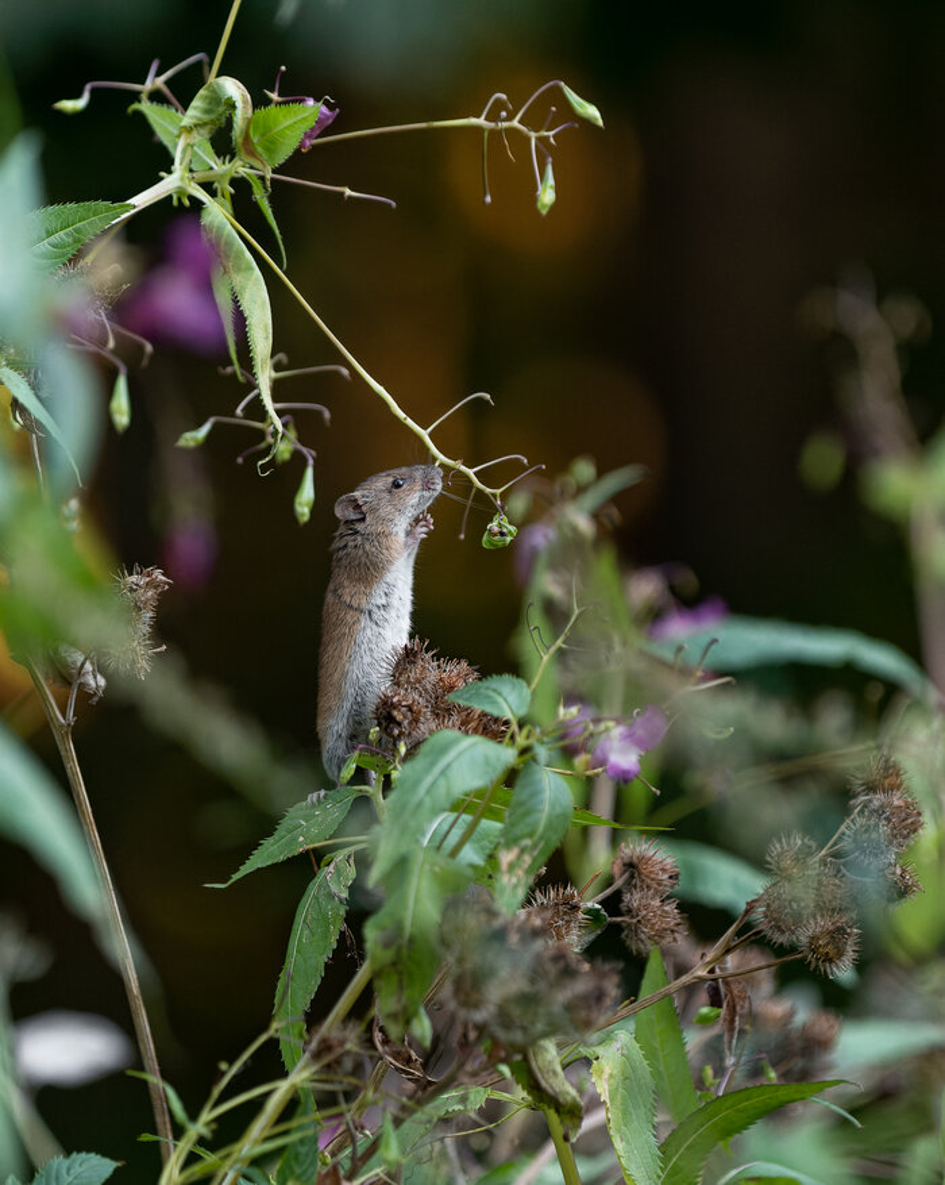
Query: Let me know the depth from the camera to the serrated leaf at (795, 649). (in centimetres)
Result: 59.2
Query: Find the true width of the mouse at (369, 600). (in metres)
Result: 0.024
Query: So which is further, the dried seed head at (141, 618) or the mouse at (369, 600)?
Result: mouse
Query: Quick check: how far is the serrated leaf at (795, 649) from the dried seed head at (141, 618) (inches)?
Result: 10.4
